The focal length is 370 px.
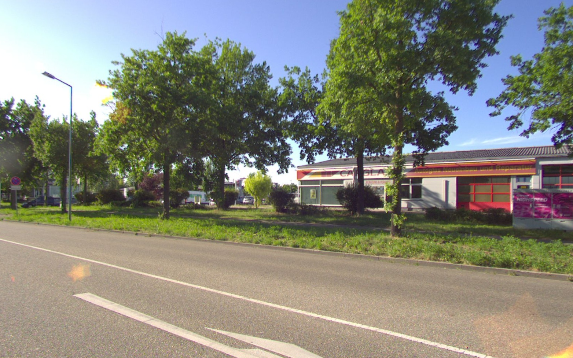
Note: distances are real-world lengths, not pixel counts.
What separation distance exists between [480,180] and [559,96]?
1422cm

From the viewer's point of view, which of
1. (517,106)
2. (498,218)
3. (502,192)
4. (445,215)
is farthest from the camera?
(502,192)

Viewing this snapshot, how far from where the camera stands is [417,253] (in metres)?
10.1

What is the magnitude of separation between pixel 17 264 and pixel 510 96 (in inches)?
786

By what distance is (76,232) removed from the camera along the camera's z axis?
17.4 meters

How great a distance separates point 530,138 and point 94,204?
42203mm

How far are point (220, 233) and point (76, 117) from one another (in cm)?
1846

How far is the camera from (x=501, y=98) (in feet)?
59.5

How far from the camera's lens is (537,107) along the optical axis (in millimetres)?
16276

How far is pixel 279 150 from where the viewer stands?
28.3m

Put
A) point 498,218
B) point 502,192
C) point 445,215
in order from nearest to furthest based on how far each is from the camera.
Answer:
1. point 498,218
2. point 445,215
3. point 502,192

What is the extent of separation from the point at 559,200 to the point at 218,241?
44.5 ft

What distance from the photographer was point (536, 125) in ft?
52.3

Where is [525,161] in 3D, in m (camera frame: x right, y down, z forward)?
(16.62, -1.17, 27.04)

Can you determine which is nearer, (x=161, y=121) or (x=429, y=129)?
(x=161, y=121)

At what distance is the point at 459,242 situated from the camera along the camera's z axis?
10.6m

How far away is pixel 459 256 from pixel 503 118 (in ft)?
35.6

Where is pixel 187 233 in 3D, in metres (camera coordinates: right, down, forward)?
(-4.07, 2.16, 14.72)

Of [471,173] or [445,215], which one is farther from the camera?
[471,173]

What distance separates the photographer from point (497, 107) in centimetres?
1802

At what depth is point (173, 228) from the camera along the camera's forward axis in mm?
16146

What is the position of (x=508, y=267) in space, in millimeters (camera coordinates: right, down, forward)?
(5100, 1992, 8834)
